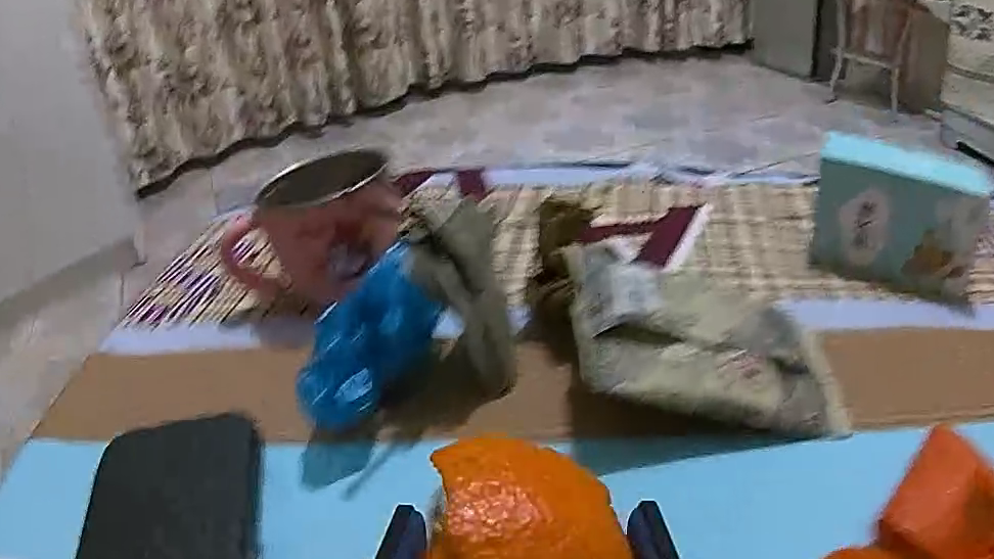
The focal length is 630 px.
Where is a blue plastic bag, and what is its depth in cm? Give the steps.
Location: (372, 337)
Opposite edges: (330, 308), (402, 377)
Span in pixels = sqrt((402 - 330)^2 + (377 - 308)^2) = 100 px
Real span ≈ 4.4 cm
Distance = focal length * real span / span in pixels = 630 * 4.4 / 100 = 27.7 cm
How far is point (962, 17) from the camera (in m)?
1.52
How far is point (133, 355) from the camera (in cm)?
32.2
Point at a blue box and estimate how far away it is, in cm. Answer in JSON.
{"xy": [901, 217], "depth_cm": 31.2}
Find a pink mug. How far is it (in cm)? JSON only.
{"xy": [327, 213], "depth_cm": 29.4}
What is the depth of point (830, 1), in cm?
213.6
